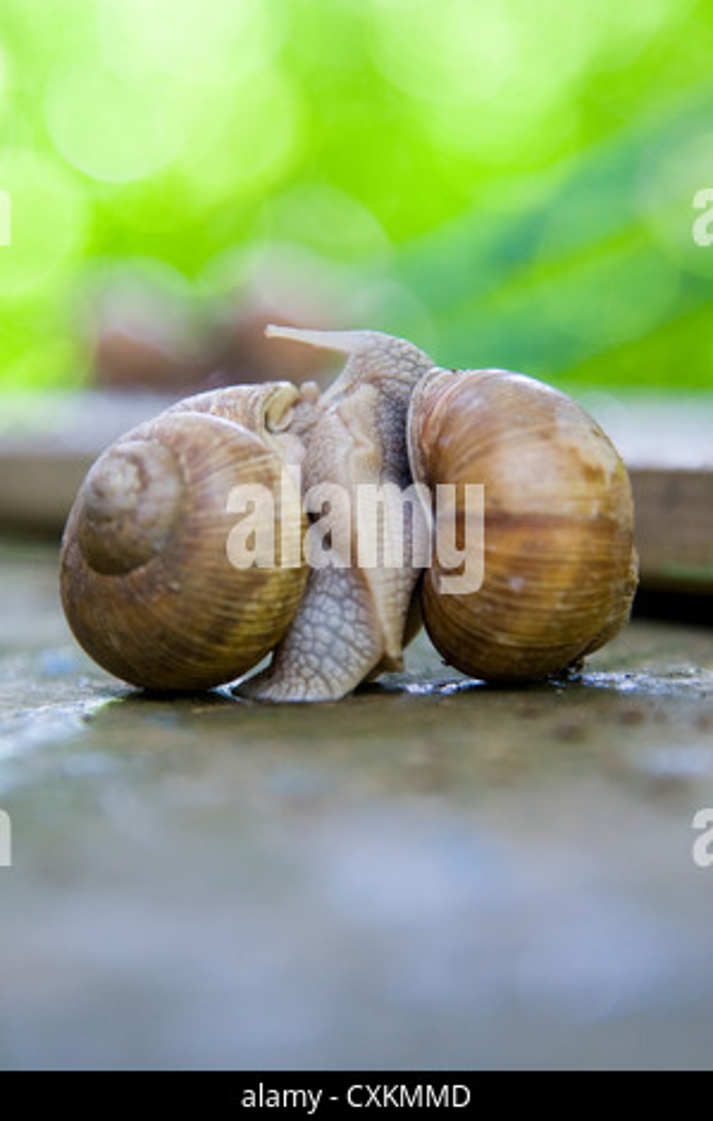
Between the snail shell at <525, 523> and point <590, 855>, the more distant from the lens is the snail shell at <525, 523>.
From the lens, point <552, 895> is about 17.8 cm away.
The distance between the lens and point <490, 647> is 24.3 cm.
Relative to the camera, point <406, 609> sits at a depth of 25.4 cm.
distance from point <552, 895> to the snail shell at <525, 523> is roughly 7.0 cm
